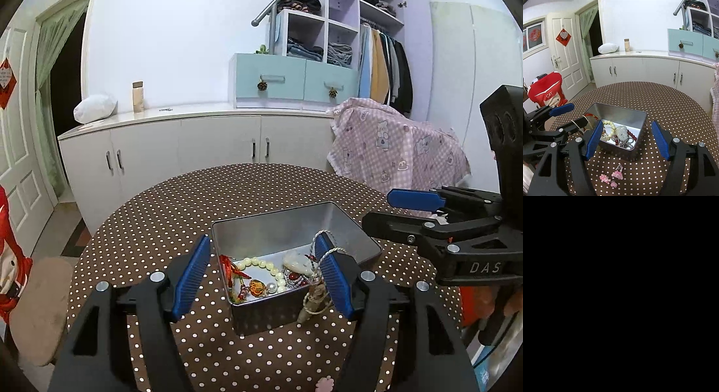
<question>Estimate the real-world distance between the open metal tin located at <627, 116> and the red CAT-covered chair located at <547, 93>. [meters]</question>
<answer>0.955 meters</answer>
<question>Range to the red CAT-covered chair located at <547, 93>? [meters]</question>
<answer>0.751 meters</answer>
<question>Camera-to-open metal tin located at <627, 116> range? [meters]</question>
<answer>0.218 meters</answer>
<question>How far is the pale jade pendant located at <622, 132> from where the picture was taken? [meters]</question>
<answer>0.211 meters</answer>
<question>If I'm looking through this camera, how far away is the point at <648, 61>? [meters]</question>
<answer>0.840 meters</answer>
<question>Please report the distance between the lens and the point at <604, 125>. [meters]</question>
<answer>0.255 meters</answer>
